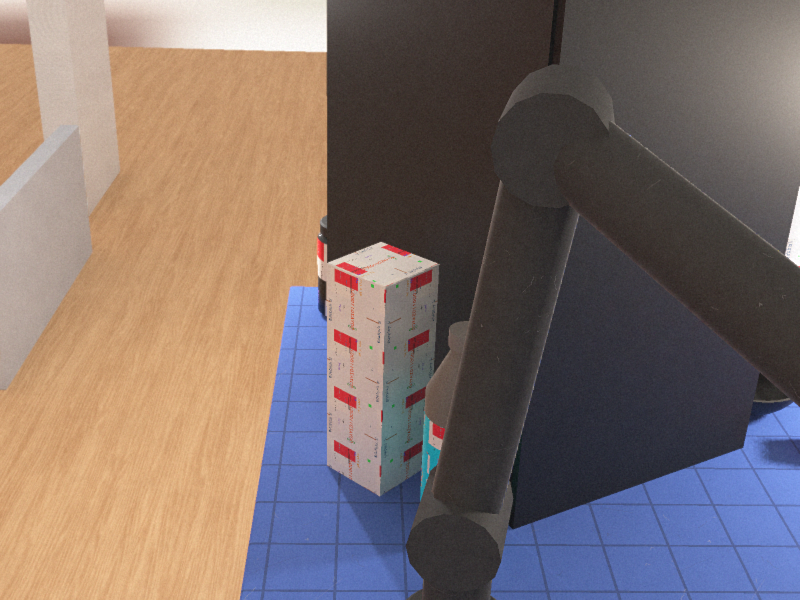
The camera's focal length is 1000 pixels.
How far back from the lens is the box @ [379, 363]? Roughly 82.2 cm.
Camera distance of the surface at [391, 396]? Roughly 84.2 cm.
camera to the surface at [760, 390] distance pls Roughly 105.5 cm.
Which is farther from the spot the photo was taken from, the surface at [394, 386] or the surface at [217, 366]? The surface at [217, 366].
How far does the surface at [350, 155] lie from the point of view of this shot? Roughly 97.3 cm.
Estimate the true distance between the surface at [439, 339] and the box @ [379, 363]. Roughly 8.3 cm.
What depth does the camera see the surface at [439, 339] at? Roughly 88.6 cm.
